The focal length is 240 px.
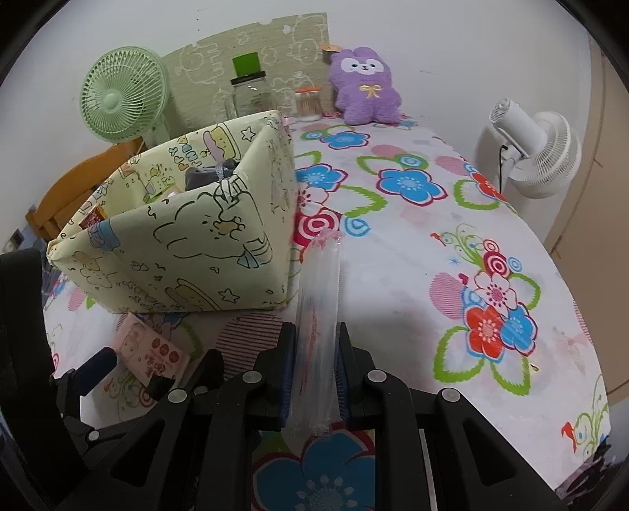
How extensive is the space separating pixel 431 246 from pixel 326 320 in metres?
0.124

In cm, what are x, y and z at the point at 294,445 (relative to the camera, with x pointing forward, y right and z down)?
(10.5, -1.0, 9.5)

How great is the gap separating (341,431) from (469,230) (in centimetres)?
19.4

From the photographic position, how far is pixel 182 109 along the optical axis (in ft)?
1.535

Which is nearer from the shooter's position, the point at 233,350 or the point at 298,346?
the point at 298,346

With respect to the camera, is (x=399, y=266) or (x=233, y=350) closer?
(x=233, y=350)

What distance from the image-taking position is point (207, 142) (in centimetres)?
20.1

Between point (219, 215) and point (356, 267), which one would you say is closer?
point (219, 215)

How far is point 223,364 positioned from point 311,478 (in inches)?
3.51

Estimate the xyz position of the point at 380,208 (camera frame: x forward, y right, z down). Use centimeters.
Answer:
(22.0, 6.4, -5.8)

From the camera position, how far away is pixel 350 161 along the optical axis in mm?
296

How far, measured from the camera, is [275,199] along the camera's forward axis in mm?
140

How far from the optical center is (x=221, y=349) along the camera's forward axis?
0.486ft

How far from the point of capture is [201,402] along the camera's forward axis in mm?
66

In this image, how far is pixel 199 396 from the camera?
69 mm

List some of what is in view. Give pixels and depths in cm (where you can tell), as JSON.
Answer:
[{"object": "desk", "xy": [413, 252], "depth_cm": 18.0}, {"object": "purple plush", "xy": [364, 85], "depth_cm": 36.4}, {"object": "white fan", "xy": [539, 153]}, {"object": "clear plastic packet", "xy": [319, 299]}]

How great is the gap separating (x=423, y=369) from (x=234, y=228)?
12.7 cm

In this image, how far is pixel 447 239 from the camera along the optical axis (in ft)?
0.601
